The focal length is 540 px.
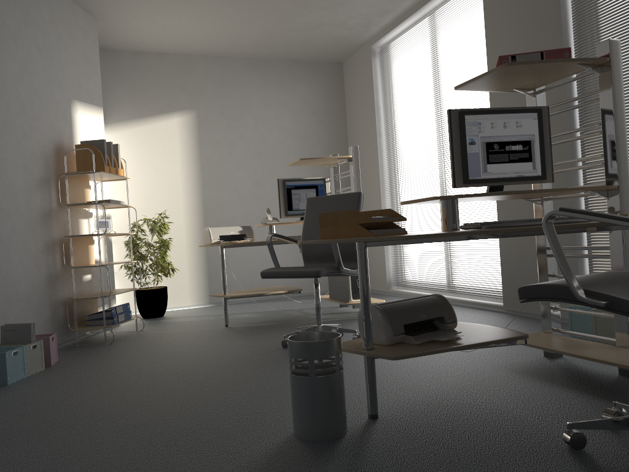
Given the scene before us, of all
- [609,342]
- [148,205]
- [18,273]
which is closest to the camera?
[609,342]

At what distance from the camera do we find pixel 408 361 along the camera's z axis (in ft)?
10.2

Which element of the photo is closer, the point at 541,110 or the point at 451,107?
the point at 541,110

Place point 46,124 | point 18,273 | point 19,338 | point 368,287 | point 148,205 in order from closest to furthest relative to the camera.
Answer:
point 368,287 < point 19,338 < point 18,273 < point 46,124 < point 148,205

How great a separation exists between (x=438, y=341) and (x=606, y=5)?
2716 millimetres

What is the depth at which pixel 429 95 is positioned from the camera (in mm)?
5519

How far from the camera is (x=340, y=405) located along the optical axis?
2023mm

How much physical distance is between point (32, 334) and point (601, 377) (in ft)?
10.8

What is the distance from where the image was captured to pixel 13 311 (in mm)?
3813

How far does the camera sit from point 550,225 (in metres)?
1.68

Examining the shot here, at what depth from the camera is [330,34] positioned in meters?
6.13

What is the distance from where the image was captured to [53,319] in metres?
4.27

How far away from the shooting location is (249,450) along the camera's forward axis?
1950mm

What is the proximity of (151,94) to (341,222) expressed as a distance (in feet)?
15.5

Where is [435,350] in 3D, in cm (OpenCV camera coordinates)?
(47, 44, 210)

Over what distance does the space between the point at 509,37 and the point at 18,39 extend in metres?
3.76

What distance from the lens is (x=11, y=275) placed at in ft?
12.5

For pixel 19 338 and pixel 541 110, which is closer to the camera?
pixel 541 110

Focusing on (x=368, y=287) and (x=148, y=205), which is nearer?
(x=368, y=287)

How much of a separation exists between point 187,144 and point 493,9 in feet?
11.9

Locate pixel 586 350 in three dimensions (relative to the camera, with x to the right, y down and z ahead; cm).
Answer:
(126, 53, 253)

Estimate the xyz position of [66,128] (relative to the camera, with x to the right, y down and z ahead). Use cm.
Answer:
(-212, -91, 464)

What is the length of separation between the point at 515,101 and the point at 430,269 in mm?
2159
